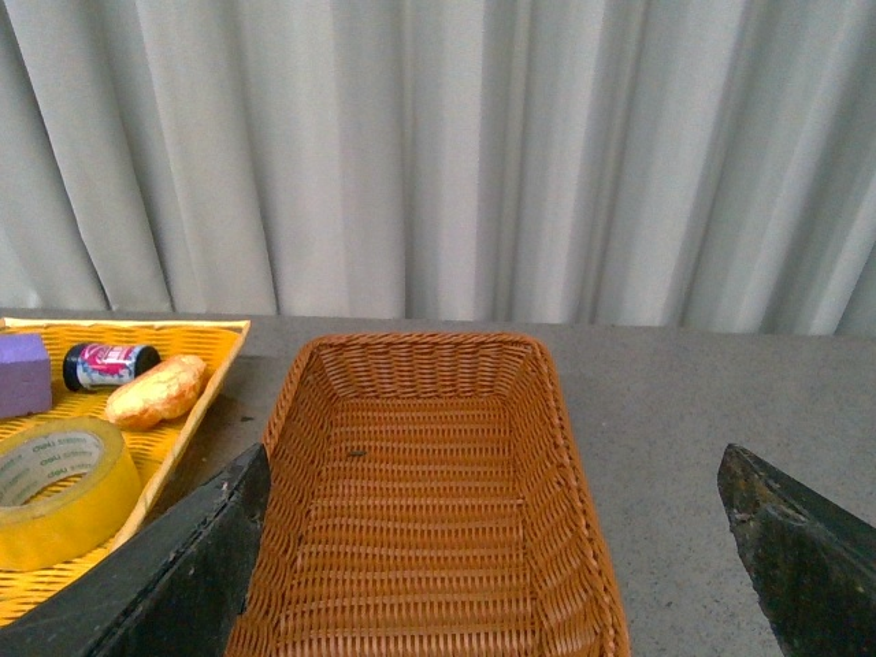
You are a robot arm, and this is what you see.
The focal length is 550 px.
As pictured, are the gripper fingers to the left or the right of the tape at (49, 530)?
right
Which sideways move, left or right, gets the gripper away from the brown basket at (433, 527)?
right
As seen in this image, should the gripper go down or up to line up with the brown basket at (433, 527)?
down
If the gripper moves 340 mm straight forward, do its fingertips undershoot the position level with the brown basket at (433, 527)? Answer yes or no.
No.
In this image, which way should the gripper move vertically to get closer to the tape at (49, 530)? Answer up or down.
down
